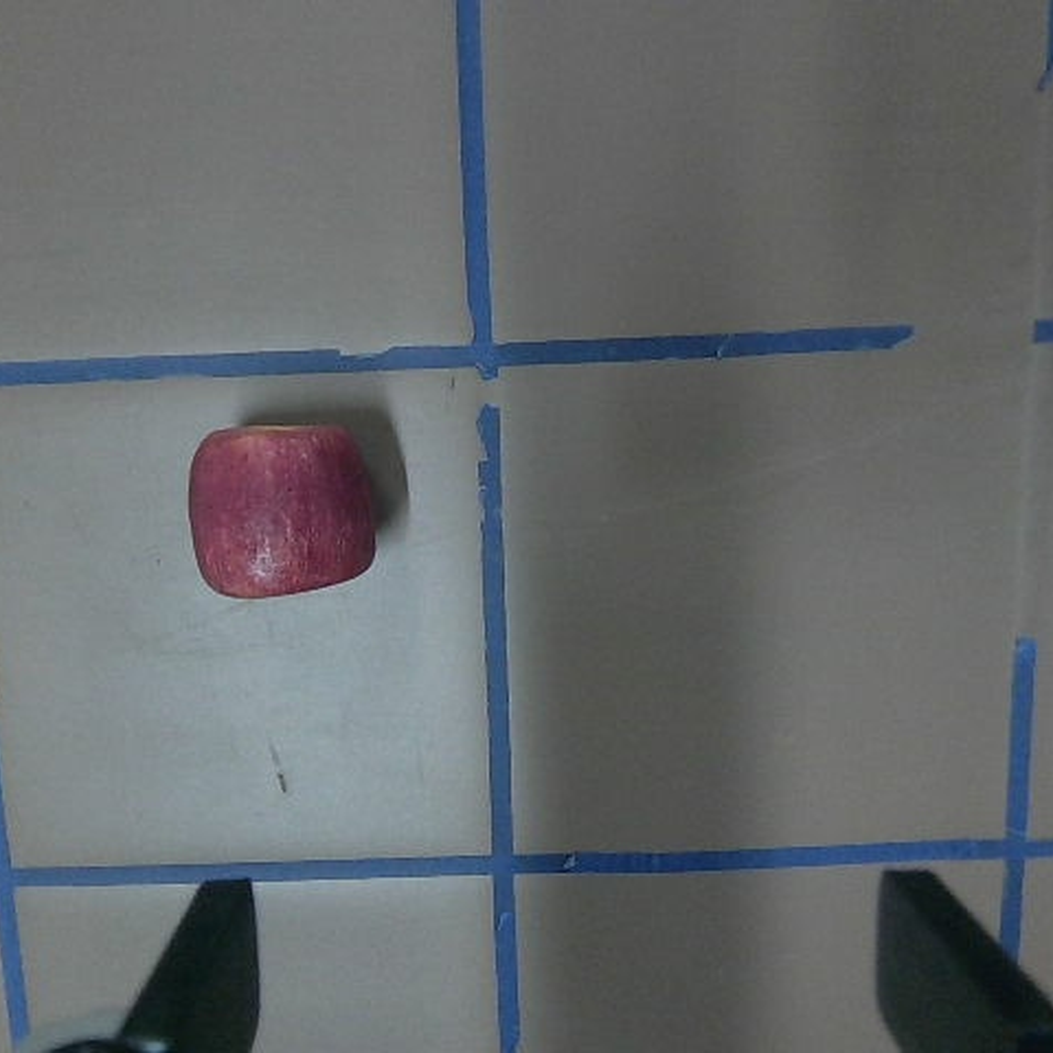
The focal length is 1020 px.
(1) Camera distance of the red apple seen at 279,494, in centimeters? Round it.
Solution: Maybe 38 centimeters.
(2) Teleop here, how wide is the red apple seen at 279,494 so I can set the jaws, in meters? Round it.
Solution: Looks like 0.07 meters.
